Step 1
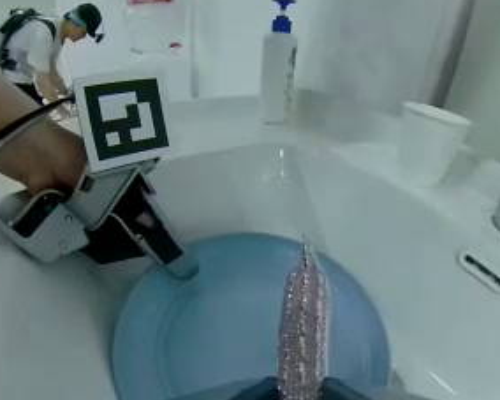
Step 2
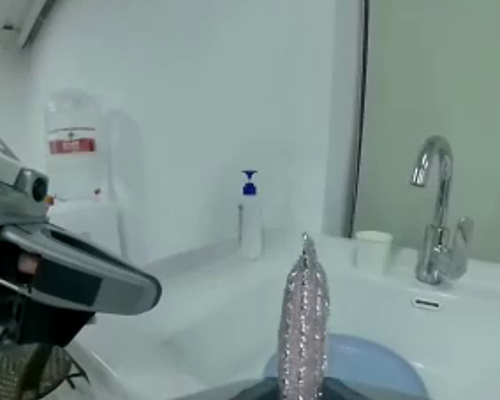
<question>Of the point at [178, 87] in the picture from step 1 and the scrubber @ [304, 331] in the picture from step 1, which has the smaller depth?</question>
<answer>The scrubber @ [304, 331] in the picture from step 1.</answer>
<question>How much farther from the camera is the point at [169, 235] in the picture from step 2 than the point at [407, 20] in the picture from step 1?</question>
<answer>681 mm.</answer>
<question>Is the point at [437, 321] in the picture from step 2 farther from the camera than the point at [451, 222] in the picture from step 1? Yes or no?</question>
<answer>Yes.</answer>
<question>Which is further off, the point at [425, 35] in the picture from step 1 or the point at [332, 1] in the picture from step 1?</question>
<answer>The point at [332, 1] in the picture from step 1.</answer>
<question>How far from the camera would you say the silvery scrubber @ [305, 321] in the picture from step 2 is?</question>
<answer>92 mm.</answer>
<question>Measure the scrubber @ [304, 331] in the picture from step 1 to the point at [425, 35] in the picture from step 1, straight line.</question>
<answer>470 mm.</answer>
